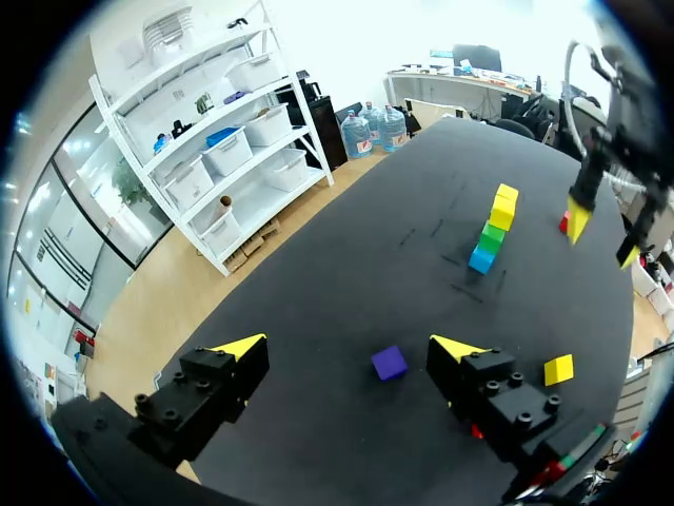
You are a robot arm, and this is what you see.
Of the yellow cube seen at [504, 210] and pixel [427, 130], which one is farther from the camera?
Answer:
pixel [427, 130]
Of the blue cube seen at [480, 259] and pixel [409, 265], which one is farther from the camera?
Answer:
pixel [409, 265]
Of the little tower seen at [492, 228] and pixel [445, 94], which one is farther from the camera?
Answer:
pixel [445, 94]
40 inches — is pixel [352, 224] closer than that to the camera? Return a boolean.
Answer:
True
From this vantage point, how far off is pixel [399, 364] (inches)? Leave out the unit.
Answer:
8.2
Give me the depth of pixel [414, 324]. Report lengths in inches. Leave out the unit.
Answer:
10.2
